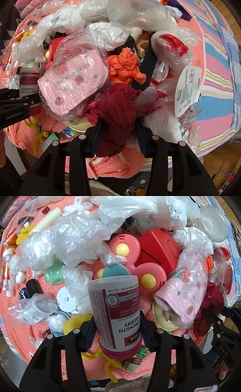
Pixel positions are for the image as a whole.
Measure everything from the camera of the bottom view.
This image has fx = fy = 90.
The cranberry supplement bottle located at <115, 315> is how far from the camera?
The depth is 3.0 inches.
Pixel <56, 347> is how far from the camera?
The depth is 2.2 inches.
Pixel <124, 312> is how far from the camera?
The depth is 3.0 inches.
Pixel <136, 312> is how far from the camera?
The depth is 3.3 inches.
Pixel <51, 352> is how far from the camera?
The depth is 1.7 inches.
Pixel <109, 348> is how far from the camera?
The depth is 3.5 inches.
